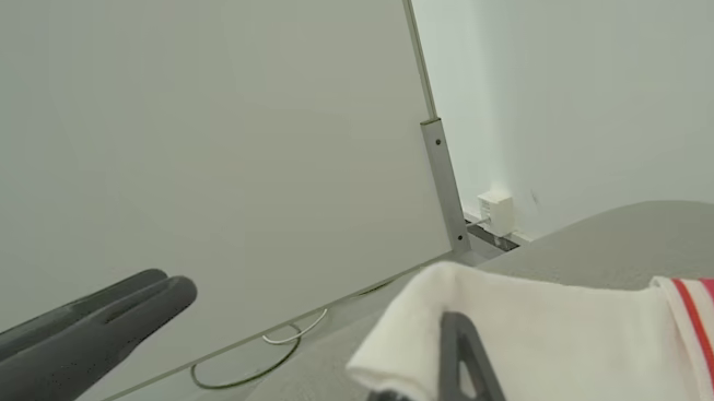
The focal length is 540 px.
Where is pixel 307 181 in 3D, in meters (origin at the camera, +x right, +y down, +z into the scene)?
(-0.079, -0.029, 0.934)

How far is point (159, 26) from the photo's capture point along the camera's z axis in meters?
0.817

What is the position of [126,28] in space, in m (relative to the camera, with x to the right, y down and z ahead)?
(-0.299, -0.223, 0.801)

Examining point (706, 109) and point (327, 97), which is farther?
point (327, 97)

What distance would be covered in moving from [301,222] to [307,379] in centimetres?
56.6

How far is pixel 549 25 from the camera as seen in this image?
2.783ft

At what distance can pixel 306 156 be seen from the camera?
929 millimetres

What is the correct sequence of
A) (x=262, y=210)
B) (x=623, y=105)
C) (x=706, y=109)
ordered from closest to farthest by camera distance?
(x=706, y=109) < (x=623, y=105) < (x=262, y=210)

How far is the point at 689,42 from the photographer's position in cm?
60.6

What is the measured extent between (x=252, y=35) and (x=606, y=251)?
0.636 metres

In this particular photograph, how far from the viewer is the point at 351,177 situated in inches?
37.62

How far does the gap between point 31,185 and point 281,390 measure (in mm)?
577

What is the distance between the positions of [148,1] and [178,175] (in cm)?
23.4

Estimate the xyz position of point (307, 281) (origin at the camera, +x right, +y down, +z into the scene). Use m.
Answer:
(-0.084, 0.141, 0.949)

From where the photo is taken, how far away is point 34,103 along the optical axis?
0.782m

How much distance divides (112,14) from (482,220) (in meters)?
0.795

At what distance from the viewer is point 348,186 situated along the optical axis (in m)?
0.954

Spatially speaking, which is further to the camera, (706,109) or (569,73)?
(569,73)

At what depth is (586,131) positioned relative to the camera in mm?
822

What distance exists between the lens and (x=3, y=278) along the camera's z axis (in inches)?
31.89

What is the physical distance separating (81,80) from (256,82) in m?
0.226

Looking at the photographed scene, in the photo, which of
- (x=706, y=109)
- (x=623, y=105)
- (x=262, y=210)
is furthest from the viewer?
(x=262, y=210)

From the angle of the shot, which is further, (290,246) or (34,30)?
(290,246)
